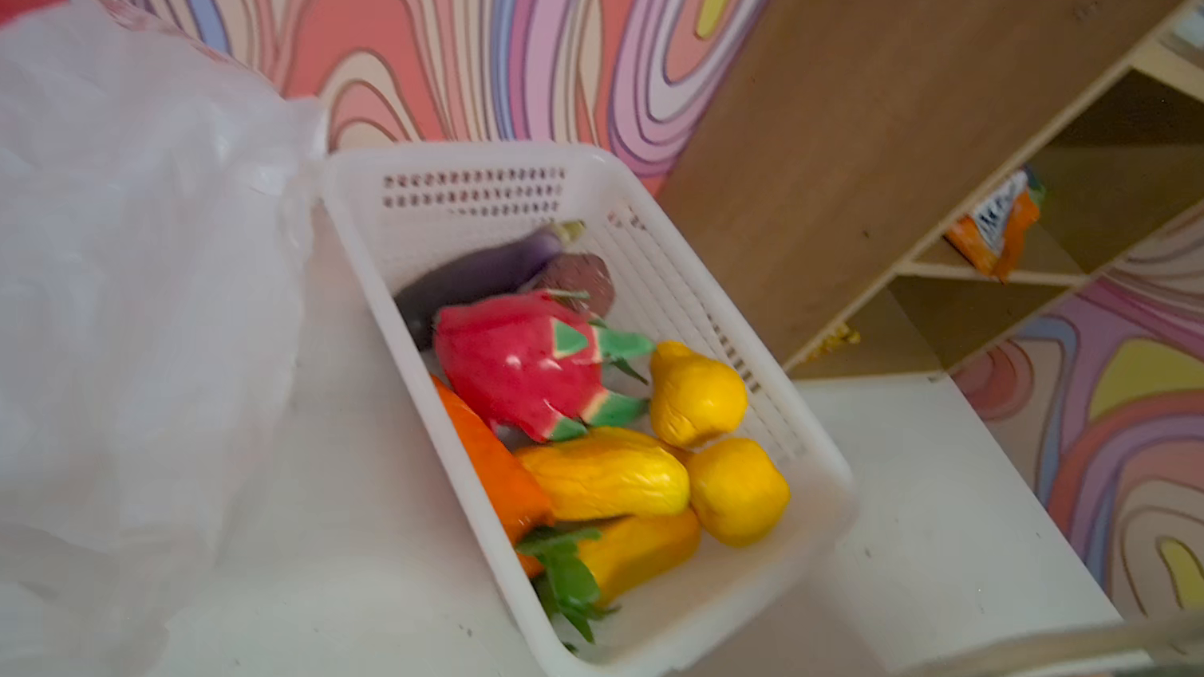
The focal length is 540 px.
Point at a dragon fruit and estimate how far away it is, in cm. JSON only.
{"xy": [525, 353], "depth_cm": 33.2}
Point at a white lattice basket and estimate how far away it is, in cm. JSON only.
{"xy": [424, 200], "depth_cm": 40.4}
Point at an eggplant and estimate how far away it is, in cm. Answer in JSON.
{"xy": [493, 270], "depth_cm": 42.3}
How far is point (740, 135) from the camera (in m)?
0.527
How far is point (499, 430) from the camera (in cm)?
37.5
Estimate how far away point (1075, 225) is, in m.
0.543
